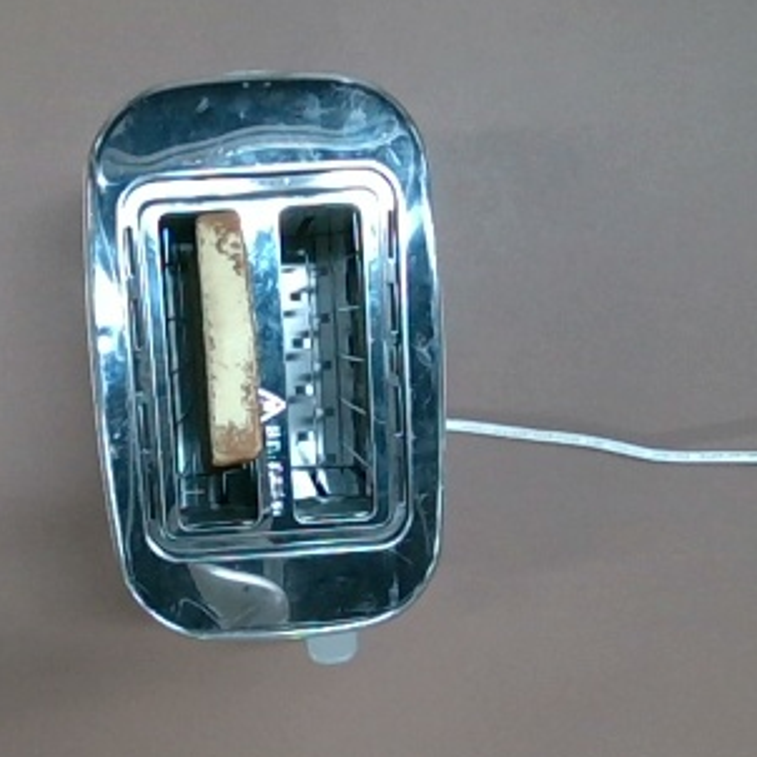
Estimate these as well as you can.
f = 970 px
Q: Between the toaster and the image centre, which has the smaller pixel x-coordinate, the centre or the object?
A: the object
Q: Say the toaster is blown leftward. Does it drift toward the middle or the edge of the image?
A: the edge
